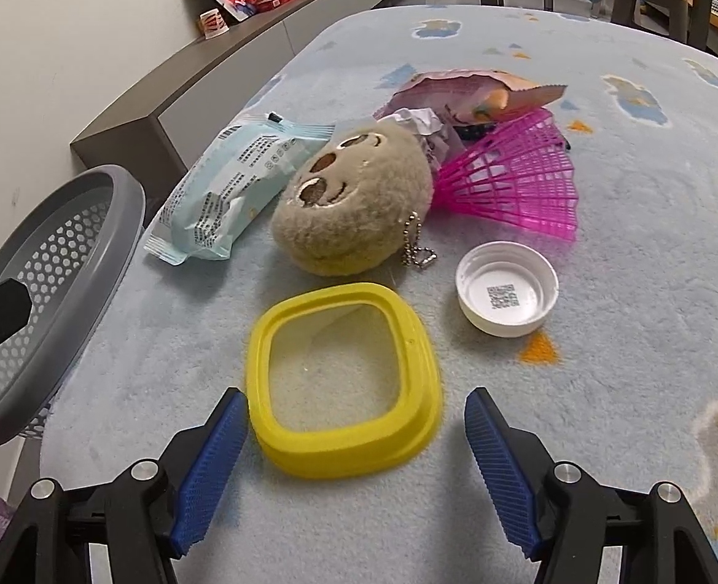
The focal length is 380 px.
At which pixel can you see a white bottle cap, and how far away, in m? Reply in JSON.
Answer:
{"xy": [508, 294], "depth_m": 0.144}

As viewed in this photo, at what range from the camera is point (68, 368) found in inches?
6.57

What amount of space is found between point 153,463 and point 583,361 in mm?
142

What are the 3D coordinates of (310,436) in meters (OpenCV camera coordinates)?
(-0.015, 0.045, 0.111)

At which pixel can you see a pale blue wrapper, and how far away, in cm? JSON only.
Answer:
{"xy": [226, 196], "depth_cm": 17.6}

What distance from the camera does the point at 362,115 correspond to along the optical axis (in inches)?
9.81

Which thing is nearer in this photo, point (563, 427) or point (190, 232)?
point (563, 427)

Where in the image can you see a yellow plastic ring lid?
[343, 442]

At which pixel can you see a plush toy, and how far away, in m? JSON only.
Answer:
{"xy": [355, 196], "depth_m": 0.135}

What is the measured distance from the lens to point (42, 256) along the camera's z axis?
1.018 ft

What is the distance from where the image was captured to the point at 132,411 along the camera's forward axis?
0.15 m

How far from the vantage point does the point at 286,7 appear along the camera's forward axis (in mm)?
887

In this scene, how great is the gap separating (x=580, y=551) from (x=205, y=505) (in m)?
0.08

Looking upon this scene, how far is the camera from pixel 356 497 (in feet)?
0.37

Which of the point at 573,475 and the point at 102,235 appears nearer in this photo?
the point at 573,475

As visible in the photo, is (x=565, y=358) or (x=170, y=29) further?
(x=170, y=29)

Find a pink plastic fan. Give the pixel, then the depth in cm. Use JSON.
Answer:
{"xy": [515, 184], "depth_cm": 14.4}

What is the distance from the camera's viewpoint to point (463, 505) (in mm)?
105

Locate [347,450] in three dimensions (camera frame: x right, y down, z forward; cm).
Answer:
(-0.3, 4.8, 10.6)

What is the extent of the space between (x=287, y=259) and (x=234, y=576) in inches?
5.56

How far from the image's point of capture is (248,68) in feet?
2.47

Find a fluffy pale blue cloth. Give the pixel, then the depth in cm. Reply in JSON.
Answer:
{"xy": [662, 319], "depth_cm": 12.3}

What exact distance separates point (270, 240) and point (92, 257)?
115 millimetres
